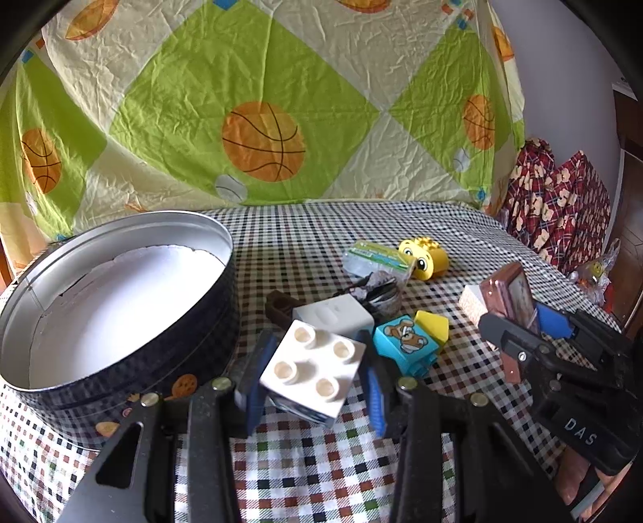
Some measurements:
Estimate depth: the blue bear block at [406, 347]. Use mm. Tell me briefly.
Approximately 152 millimeters.
distance camera the point at [426, 372]
Use mm. Tell me briefly.
Looks like 167 millimeters.
From the viewpoint of this shot, is the yellow face brick at [423, 258] under 670 millimeters away? (yes/no)
Yes.
Distance of the yellow wedge block at [434, 324] from the lens? Use mm. Tell me briefly.
It's 181 millimeters away.
Roughly how much farther back than the white studded toy brick at [312, 367] is the basketball-print sheet at [261, 141]? Use mm. Tell me briefly.
Roughly 308 millimeters.
What's the depth to the green packet at [379, 258]? Use mm. Tell me briefly.
267 millimeters from the camera.
Which is nearest the camera out of the round dark tin at [120, 350] and the point at [227, 380]? Tell me briefly.
The point at [227, 380] is nearer the lens.
I want the one farther from the camera, the point at [164, 98] or the white charger at [334, 317]. Tell me briefly.
I think the point at [164, 98].
